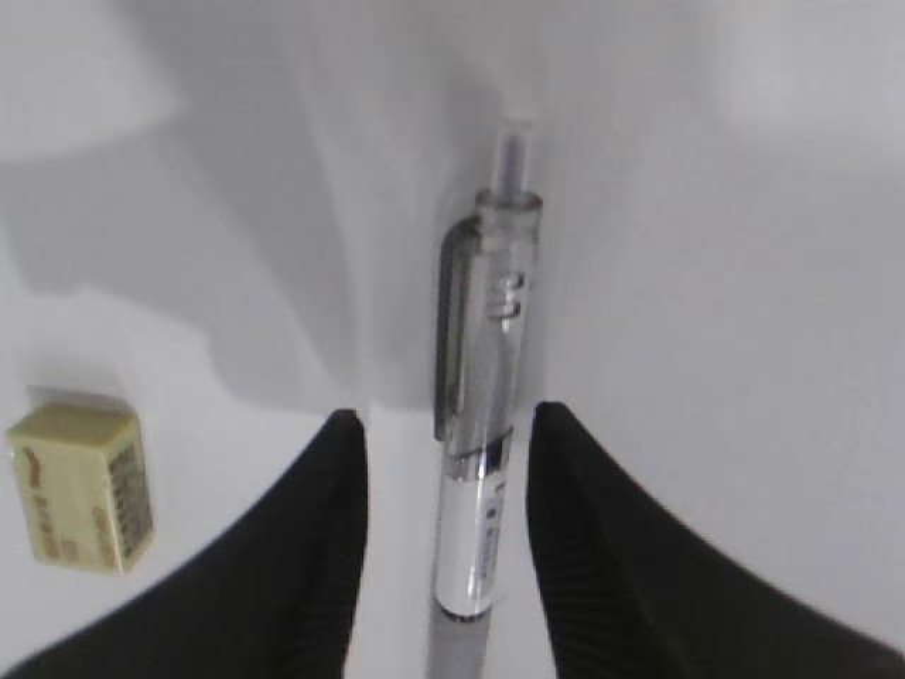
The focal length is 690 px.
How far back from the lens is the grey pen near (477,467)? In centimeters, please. Close to 12.6 cm.
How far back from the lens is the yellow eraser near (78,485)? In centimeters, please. It's about 13.6 cm away.
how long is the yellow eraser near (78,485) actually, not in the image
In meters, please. Maybe 0.034 m.
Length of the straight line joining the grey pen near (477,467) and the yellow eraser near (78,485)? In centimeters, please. My estimate is 7.8 cm.
